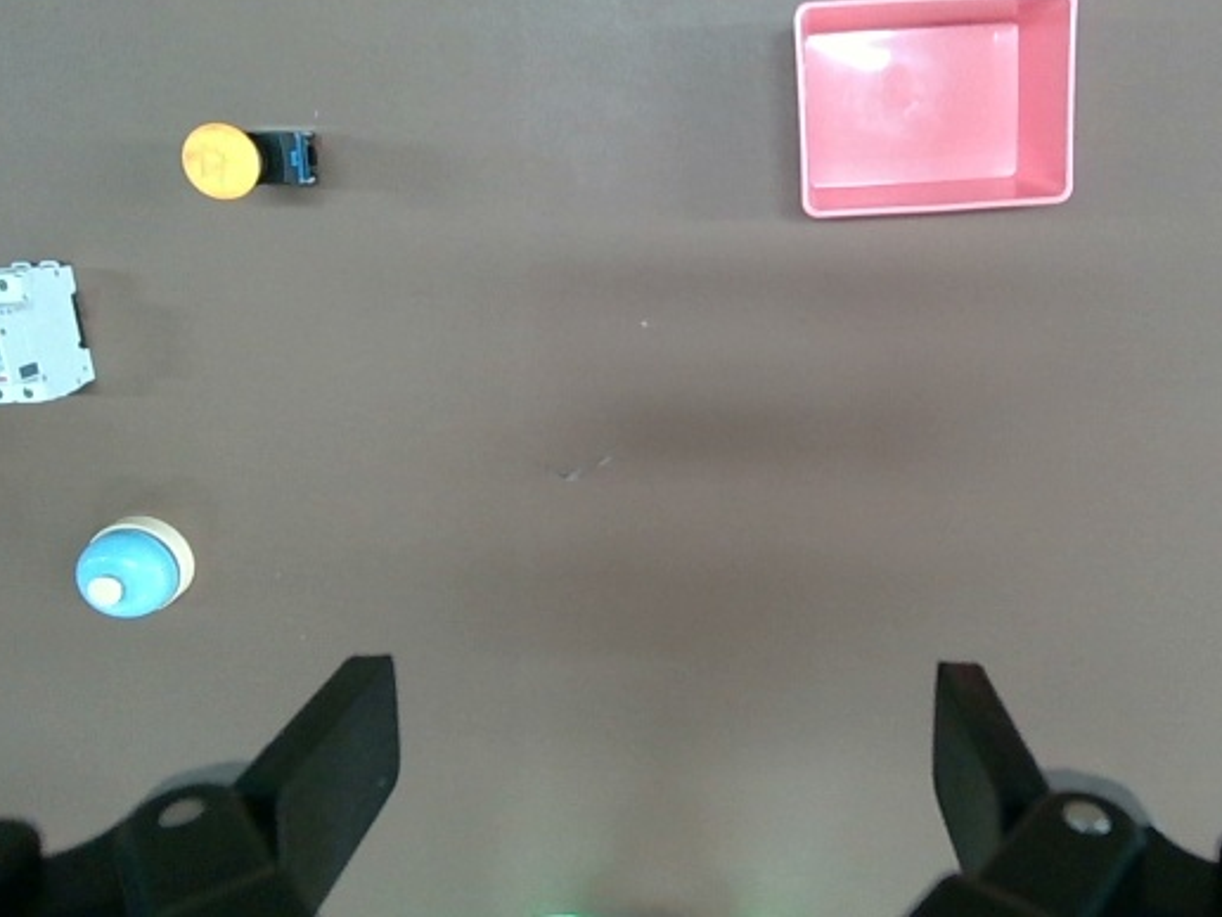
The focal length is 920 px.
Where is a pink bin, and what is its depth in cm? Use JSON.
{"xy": [931, 98], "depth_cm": 53.9}
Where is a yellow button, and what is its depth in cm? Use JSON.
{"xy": [221, 159], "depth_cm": 46.7}
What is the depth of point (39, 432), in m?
0.583
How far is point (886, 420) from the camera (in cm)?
58.9
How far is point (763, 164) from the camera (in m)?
0.549
